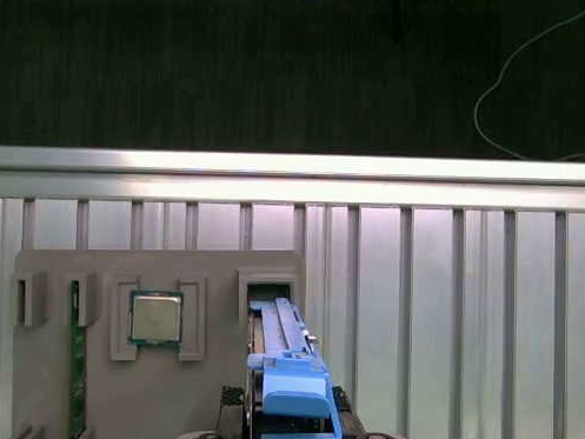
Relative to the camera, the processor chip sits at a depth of 31.7cm.
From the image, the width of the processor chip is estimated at 3.5cm.
